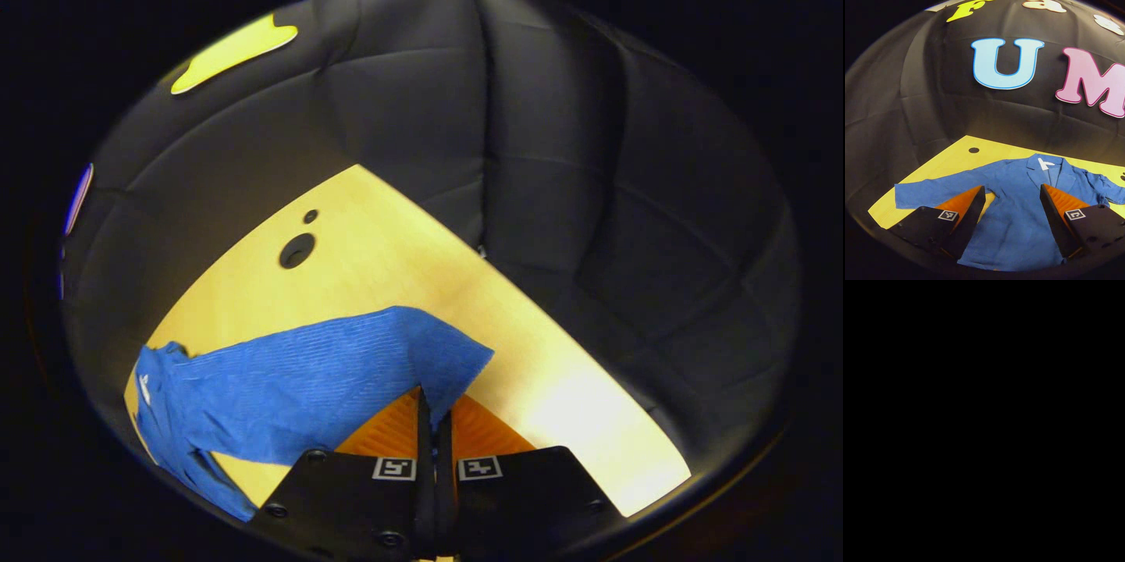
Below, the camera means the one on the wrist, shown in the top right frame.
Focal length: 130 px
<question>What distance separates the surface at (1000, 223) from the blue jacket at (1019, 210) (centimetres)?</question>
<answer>7.0cm.</answer>
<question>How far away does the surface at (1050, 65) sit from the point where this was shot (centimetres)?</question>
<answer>36.7cm.</answer>
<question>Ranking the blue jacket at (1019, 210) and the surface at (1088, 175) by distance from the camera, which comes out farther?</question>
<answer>The surface at (1088, 175).</answer>
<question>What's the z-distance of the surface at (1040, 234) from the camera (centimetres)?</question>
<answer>21.1cm.</answer>
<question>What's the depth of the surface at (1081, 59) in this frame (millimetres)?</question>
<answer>281mm.</answer>
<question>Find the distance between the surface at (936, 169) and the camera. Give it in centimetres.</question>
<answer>50.1cm.</answer>
